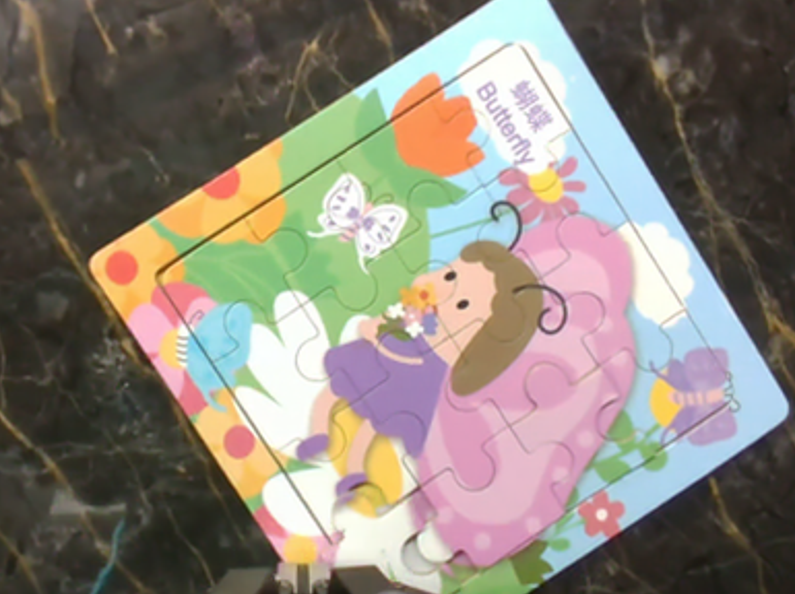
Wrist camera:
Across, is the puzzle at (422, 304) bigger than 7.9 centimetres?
yes
